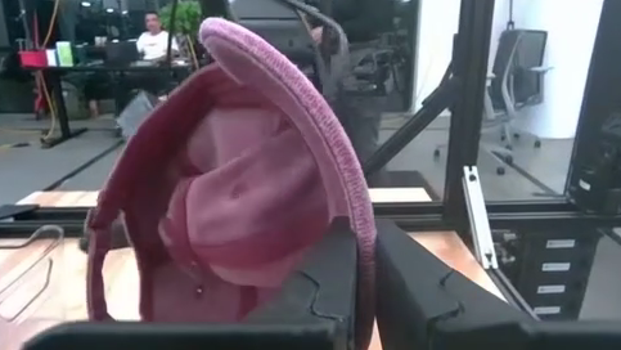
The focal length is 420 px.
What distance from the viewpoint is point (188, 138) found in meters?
0.159

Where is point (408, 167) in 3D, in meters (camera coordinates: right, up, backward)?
(0.792, 0.058, -3.349)

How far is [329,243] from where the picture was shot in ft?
0.290

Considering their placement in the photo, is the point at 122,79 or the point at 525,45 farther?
the point at 122,79

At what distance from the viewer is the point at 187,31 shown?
6.348 feet

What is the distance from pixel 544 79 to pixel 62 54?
4281 millimetres

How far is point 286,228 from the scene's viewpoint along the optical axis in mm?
132

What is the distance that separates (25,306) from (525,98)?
3.920 meters

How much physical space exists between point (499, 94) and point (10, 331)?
362.0 cm

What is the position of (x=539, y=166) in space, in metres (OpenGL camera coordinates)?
(1.855, 0.068, -3.294)

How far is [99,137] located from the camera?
162.78 inches

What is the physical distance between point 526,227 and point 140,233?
629 millimetres

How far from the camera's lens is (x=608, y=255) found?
213.0 centimetres

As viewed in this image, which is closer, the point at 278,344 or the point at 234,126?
the point at 278,344

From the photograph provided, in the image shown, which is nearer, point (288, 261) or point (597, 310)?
point (288, 261)

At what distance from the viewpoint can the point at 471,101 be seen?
57.7 cm

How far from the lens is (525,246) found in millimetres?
650
